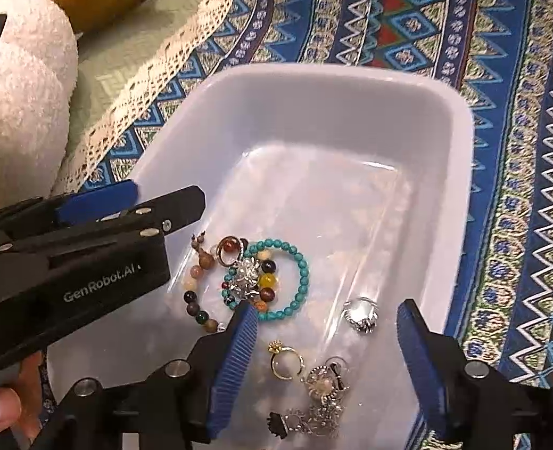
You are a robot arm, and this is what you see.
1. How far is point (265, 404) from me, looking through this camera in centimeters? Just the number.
18.5
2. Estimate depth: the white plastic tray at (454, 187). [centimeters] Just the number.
14.4
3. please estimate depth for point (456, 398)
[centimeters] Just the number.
6.2
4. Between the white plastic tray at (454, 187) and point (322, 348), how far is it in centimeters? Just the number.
12.3
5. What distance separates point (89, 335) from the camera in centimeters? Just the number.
19.1
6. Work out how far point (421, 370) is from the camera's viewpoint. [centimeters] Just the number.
8.0
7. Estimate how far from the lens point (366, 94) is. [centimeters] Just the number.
21.0
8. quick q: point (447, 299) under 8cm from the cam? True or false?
False.
